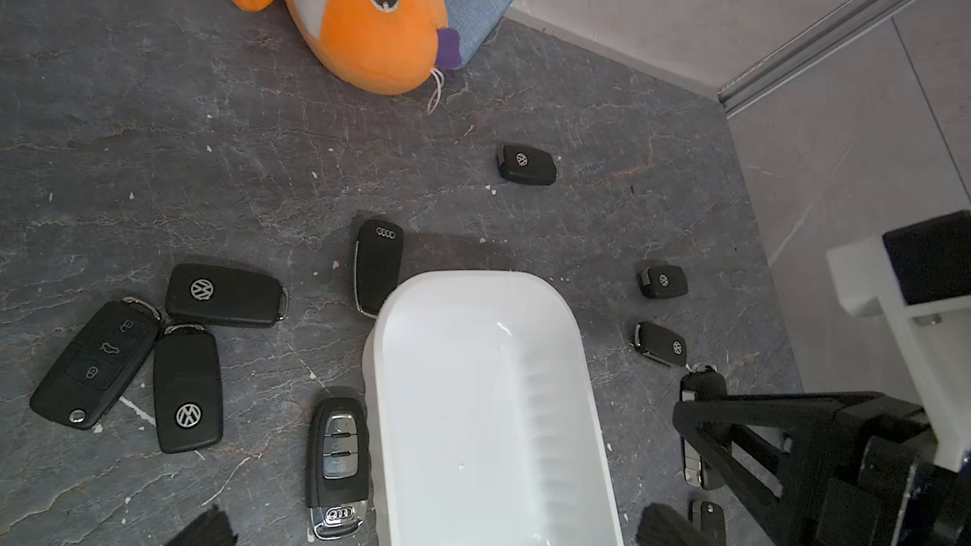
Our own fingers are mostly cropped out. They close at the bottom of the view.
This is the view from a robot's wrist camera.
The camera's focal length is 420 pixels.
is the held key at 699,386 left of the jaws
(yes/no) no
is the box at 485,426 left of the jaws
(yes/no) no
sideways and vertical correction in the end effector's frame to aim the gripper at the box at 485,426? The in-plane displacement from the gripper axis to the box at 485,426 amounts to 4.0 centimetres right and 14.9 centimetres down.
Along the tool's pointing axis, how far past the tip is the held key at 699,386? Still 14.1 centimetres.
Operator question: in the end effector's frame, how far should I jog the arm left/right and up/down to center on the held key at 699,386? It's 15.9 centimetres right and 7.0 centimetres down in the gripper's frame.
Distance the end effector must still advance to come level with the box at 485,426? About 19.4 centimetres along the axis.
